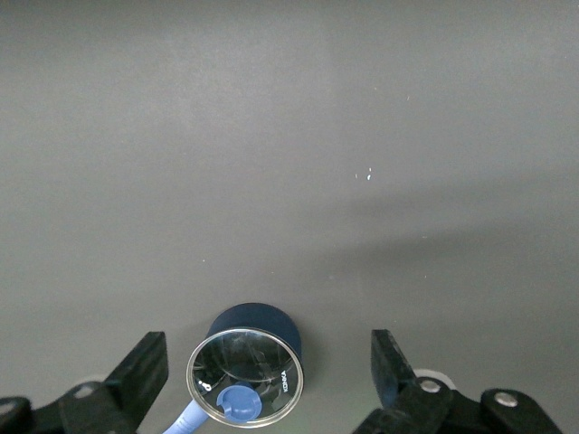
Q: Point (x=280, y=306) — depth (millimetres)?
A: 566 mm
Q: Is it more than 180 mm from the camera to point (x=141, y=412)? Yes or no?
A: no
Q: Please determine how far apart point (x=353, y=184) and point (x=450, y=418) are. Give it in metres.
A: 0.428 m
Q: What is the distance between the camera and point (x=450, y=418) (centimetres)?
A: 9.9 cm
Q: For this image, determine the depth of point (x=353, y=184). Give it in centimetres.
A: 51.1 cm
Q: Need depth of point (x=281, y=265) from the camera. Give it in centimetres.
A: 54.7 cm
